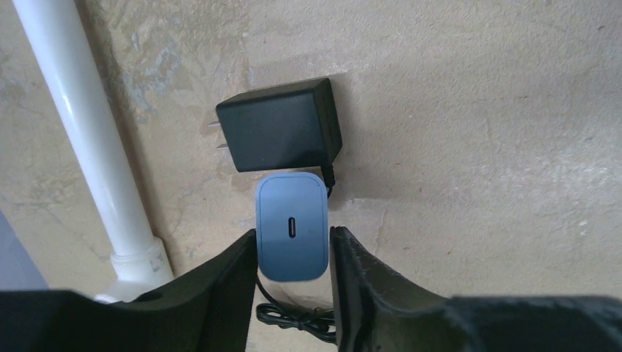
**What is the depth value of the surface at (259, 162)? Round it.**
about 14cm

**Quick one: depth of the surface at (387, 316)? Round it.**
about 7cm

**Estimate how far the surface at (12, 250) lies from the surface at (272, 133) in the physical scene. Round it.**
about 37cm

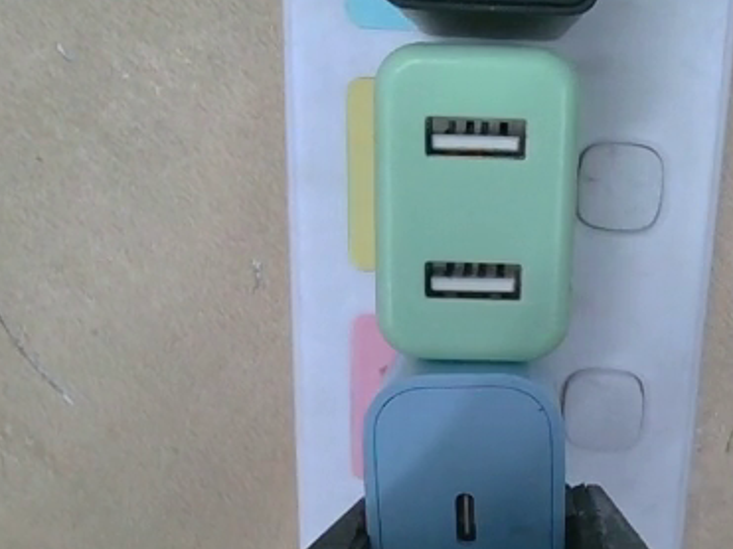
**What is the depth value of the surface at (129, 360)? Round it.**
about 21cm

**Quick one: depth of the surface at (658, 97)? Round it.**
about 17cm

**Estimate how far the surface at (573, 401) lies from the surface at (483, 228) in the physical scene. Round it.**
about 8cm

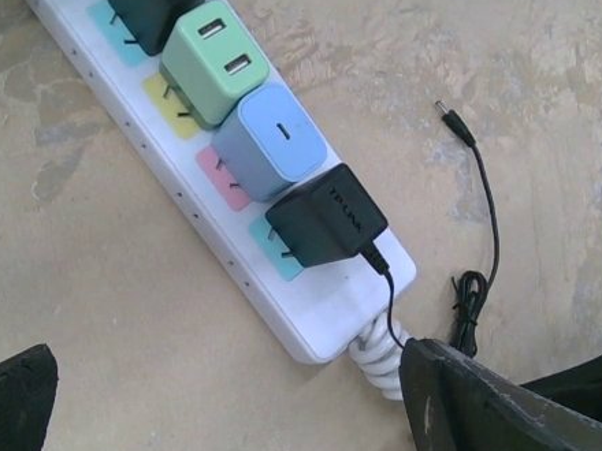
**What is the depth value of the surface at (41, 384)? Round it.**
about 13cm

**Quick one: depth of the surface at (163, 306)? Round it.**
about 29cm

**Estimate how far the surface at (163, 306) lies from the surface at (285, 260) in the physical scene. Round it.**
about 7cm

